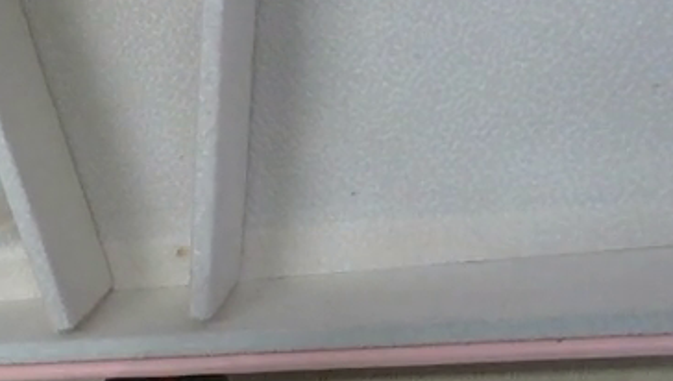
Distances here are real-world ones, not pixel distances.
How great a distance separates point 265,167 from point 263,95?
12mm

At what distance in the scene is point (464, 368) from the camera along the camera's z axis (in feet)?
0.48

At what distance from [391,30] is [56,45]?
56 millimetres

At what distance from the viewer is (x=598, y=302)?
0.12 m

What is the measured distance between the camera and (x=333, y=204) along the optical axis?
0.14m

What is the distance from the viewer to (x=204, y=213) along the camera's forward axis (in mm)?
121

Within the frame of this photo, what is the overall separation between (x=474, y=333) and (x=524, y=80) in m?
0.04

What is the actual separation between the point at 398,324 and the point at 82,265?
0.05 meters

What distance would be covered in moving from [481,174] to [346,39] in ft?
0.10

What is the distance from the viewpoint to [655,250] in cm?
13.7

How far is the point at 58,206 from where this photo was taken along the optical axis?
13.0cm

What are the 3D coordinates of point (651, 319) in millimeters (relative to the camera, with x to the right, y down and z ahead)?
(42, 18, 117)

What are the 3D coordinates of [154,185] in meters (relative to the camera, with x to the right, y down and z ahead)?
(-0.032, -0.001, 0.139)

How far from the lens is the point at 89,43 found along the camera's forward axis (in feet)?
0.44

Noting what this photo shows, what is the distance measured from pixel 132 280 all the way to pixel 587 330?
0.07m

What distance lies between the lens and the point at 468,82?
0.442 ft

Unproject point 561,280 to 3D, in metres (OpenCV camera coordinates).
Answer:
(0.033, 0.014, 0.129)

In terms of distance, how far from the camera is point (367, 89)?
0.14m
